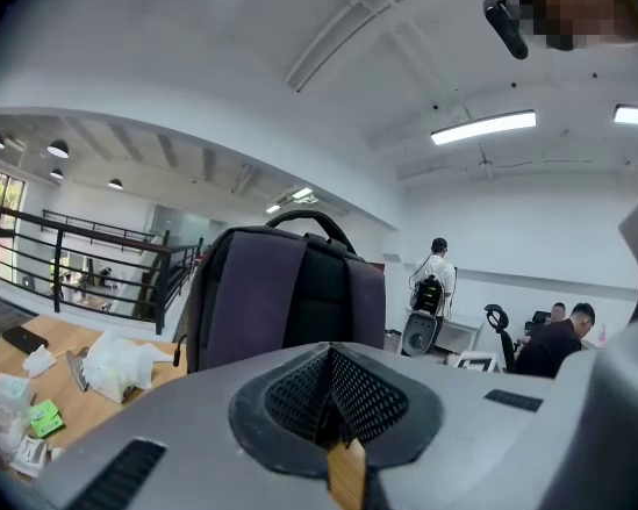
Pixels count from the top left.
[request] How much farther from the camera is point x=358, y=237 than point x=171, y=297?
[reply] 7.2 feet
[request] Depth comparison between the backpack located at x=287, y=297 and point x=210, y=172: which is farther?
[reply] point x=210, y=172
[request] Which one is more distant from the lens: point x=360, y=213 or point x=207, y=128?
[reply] point x=360, y=213
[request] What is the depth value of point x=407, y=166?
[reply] 9.9 feet
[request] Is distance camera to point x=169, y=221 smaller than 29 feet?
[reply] yep
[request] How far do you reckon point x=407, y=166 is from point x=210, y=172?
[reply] 16.7 feet
